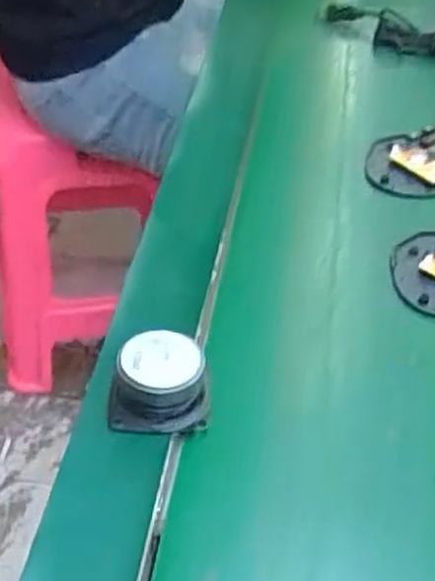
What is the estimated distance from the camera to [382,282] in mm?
484

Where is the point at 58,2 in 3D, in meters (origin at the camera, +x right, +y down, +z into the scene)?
(-0.189, -0.335, 0.980)

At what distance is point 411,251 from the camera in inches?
19.78

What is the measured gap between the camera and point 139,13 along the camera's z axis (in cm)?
100.6

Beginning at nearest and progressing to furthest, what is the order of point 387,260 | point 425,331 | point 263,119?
point 425,331 < point 387,260 < point 263,119

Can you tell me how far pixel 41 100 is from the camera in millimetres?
1050

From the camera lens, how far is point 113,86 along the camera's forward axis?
1019 mm

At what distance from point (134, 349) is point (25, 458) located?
0.94 m

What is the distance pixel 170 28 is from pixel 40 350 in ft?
1.88

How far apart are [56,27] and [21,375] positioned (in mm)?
608

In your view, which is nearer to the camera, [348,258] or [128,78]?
[348,258]

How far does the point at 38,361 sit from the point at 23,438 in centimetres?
14.1

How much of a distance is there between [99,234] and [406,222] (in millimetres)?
1209

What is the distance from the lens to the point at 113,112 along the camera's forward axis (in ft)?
3.42

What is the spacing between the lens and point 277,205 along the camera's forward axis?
1.985 ft

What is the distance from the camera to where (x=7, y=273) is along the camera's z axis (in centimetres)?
128.3

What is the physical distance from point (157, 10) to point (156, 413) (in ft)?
2.59

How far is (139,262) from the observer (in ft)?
1.58

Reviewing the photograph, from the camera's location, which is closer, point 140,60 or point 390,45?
point 390,45

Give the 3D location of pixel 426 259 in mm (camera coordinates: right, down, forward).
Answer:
(131, -18, 486)

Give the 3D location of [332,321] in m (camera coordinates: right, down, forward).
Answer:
(0.070, 0.019, 0.464)

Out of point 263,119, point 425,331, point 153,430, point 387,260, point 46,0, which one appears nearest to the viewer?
point 153,430

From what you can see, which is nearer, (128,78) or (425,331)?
(425,331)
